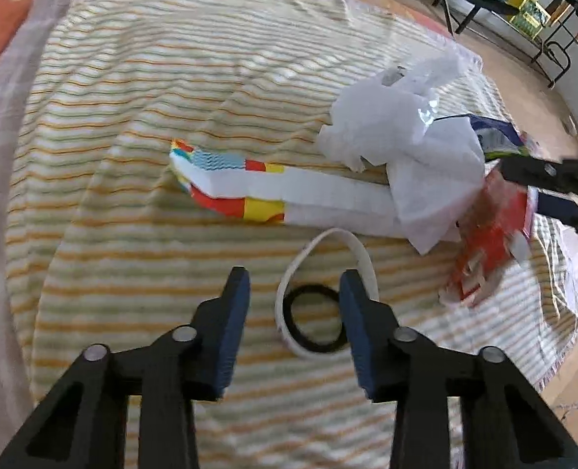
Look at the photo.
Operator: Tell me which of point [445, 374] and point [239, 203] is more distant from the lens.
Robot: point [239, 203]
Operator: Can you measure the colourful paper strip seen at [252, 195] to the carton seen at [488, 244]? Report lengths in cm. Round it. Number only.
Robot: 13
Operator: How far off is the carton seen at [488, 244] from whoever took this picture? Report lengths in cm. Round it. Number only.
Robot: 15
Operator: At what distance from the camera does the striped blanket seen at [144, 264] appear? Report lengths in cm. Round it. Number only.
Robot: 14
Operator: Does point [162, 120] lie farther from the camera than point [342, 163]? Return a boolean.
Robot: false
Operator: I'd like to know which is nearer the camera: the colourful paper strip seen at [252, 195] or point [427, 299].
Robot: colourful paper strip seen at [252, 195]
Operator: For this image, determine the depth of point [233, 113]. Report lengths in cm. Round it. Number only.
Robot: 18
